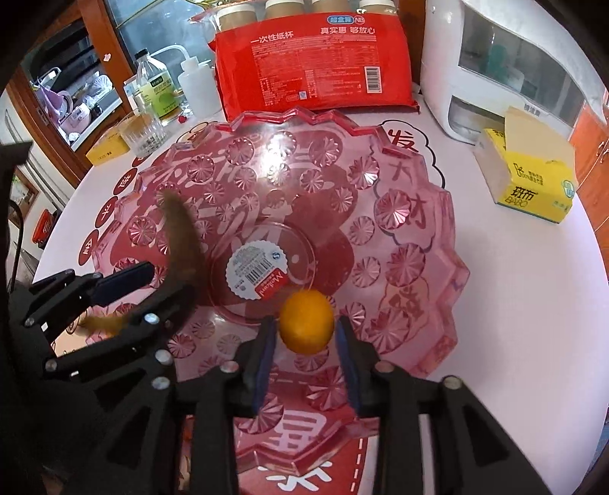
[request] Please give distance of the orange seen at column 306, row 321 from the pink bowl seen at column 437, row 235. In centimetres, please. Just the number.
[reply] 8.8
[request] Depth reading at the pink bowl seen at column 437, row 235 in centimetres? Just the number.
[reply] 11.8
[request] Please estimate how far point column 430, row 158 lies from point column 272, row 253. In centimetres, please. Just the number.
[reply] 21.8
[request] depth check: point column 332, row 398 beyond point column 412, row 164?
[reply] no
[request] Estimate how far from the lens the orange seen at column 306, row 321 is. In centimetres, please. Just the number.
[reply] 10.6
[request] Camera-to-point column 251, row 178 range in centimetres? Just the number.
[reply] 21.8
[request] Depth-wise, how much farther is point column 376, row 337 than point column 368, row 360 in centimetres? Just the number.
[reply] 3.5
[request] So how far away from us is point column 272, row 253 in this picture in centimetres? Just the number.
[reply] 19.4
